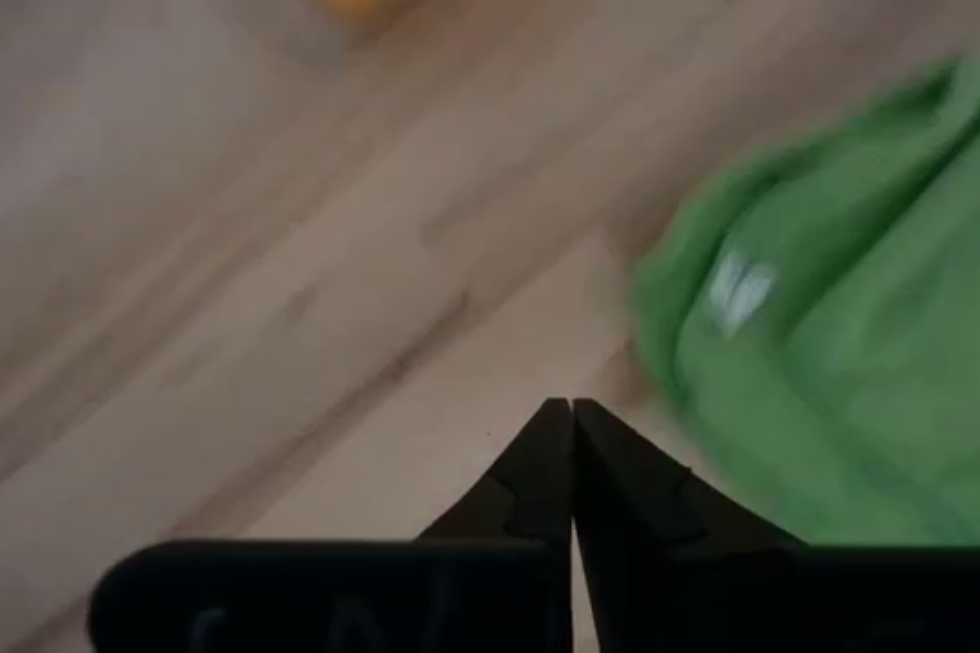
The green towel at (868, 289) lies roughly 165 mm from the fingertips.
